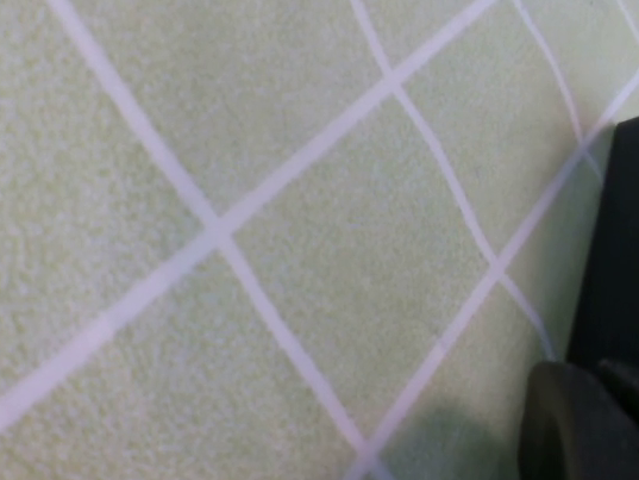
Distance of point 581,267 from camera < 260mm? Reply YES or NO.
YES
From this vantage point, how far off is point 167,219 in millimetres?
89mm
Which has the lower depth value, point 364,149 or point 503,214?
point 364,149
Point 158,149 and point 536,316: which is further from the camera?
point 536,316
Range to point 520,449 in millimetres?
118mm
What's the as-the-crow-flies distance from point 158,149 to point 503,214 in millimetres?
73mm
